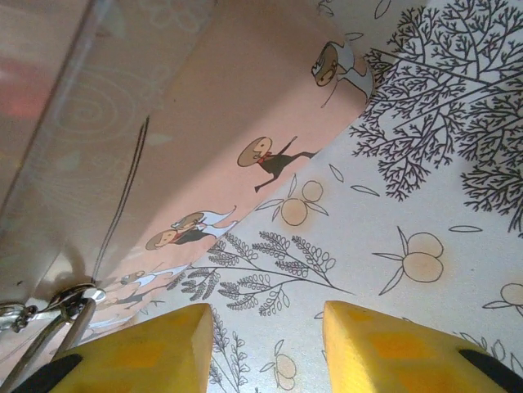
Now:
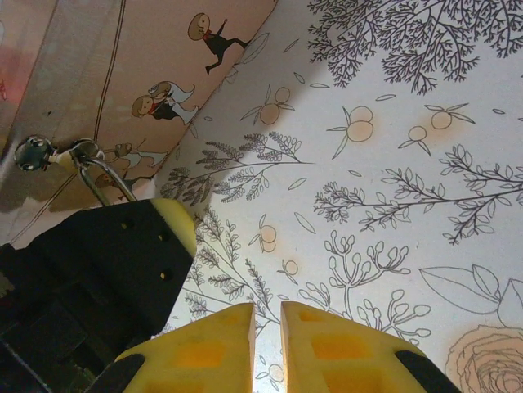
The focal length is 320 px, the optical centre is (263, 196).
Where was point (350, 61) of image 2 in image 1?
[411, 166]
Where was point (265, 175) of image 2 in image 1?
[284, 290]
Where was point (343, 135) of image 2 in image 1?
[397, 266]
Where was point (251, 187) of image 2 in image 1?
[266, 300]
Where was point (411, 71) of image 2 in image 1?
[509, 200]
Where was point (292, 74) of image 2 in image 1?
[326, 166]
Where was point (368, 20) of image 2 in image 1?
[443, 112]
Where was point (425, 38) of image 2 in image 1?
out of view
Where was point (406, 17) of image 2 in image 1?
[504, 119]
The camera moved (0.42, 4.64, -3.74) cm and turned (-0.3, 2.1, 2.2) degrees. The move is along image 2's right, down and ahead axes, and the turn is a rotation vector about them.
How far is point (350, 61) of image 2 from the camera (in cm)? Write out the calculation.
Same point in image 1: (411, 166)
Lens distortion: small
Corrected for the turn = (411, 166) rotated by (0.3, -2.1, -2.2) degrees = (396, 159)
Parallax in y = 159 - 61 = 98 px
Pixels from centre = 159 - 196 = -37 px
Depth = (focal length · move down - pixels from centre · move ahead) / parallax = (320 · 4.64 - (-37) · (-3.74)) / 98 = (1484.8 - 138.38) / 98 = 1346.42 / 98 = 13.7 cm
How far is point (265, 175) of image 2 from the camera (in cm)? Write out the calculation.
Same point in image 1: (284, 290)
Lens distortion: small
Corrected for the turn = (284, 290) rotated by (0.3, -2.1, -2.2) degrees = (276, 287)
Parallax in y = 287 - 175 = 112 px
Pixels from centre = 287 - 196 = 91 px
Depth = (focal length · move down - pixels from centre · move ahead) / parallax = (320 · 4.64 - 91 · (-3.74)) / 112 = (1484.8 - (-340.34)) / 112 = 1825.14 / 112 = 16.3 cm
